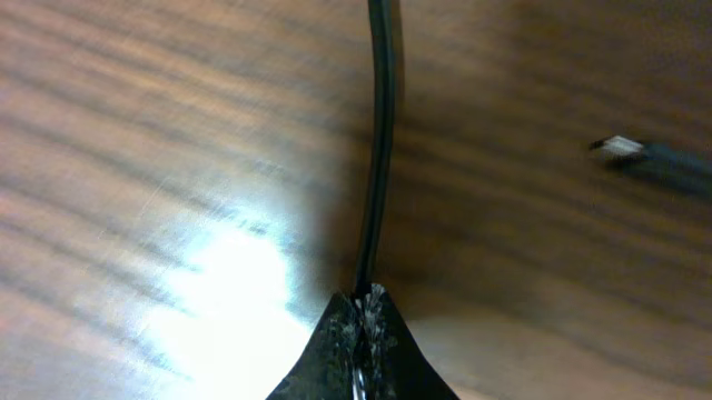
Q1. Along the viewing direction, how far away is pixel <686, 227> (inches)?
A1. 3.5 in.

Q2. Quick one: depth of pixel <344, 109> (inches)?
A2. 3.5 in.

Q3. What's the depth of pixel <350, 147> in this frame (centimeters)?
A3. 9.0 cm.

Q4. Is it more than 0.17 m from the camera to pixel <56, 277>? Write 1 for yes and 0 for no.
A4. 0

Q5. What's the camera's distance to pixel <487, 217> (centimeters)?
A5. 9.2 cm.

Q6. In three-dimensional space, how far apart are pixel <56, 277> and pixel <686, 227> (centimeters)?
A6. 17.0 cm.

